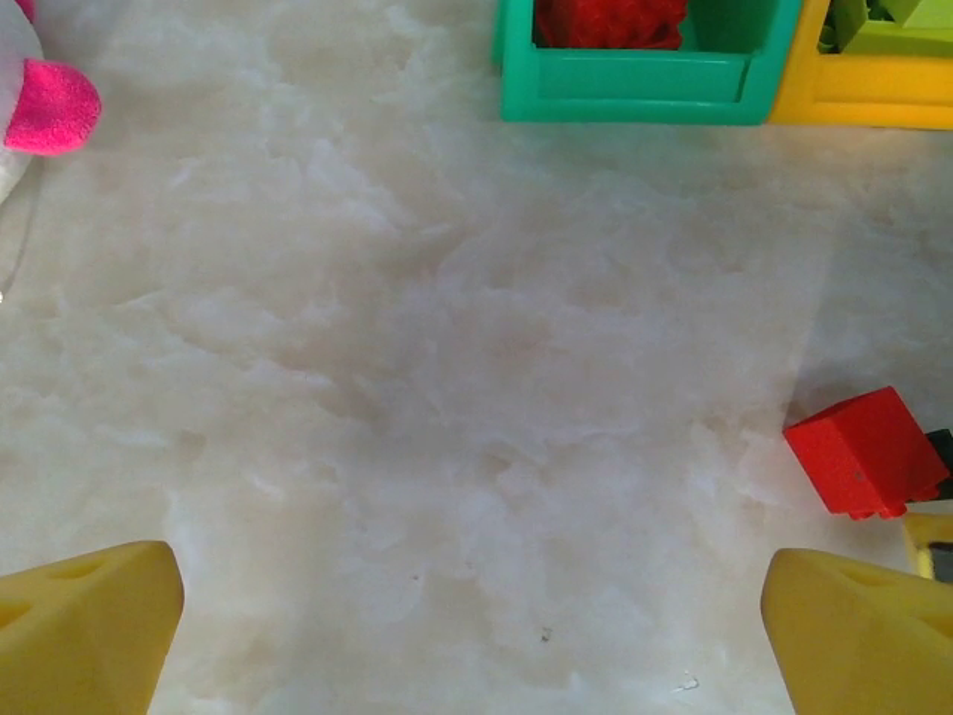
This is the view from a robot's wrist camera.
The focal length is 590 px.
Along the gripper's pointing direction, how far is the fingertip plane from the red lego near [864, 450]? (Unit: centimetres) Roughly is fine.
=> 11 cm
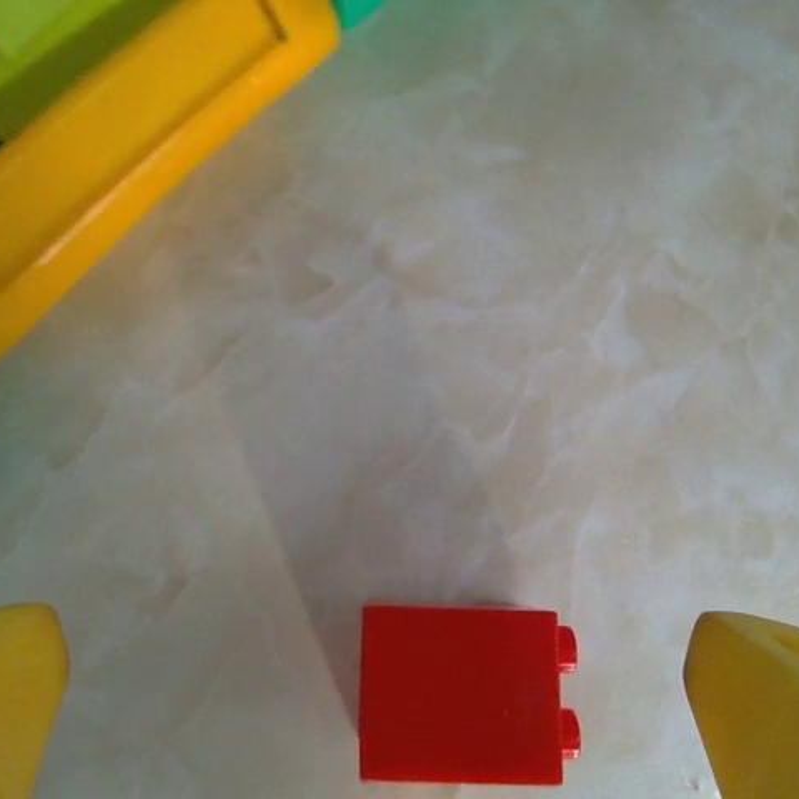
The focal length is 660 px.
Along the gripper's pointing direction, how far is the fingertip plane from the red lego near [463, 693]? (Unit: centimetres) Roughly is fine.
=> 2 cm
